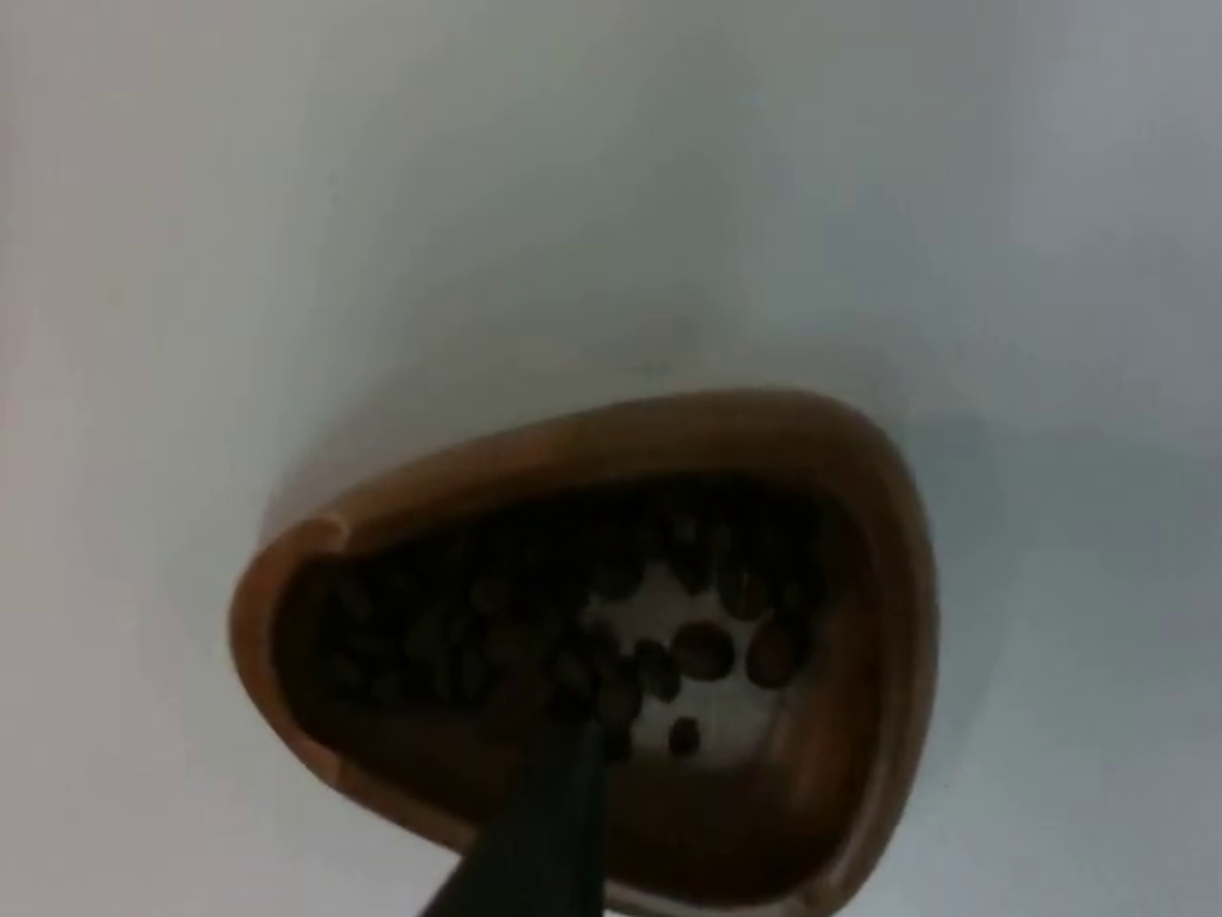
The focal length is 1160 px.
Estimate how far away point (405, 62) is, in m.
0.168
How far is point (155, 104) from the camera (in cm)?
17.0
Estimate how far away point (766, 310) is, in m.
0.171
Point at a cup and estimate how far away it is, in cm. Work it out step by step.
Pixel: (841, 575)
Opposite edges: (233, 653), (936, 653)
Span in pixels = 936 − 233 = 703 px
Actual span ≈ 9.7 cm
Depth = focal length × actual span ÷ span in pixels = 1160 × 9.7 ÷ 703 = 16.0 cm
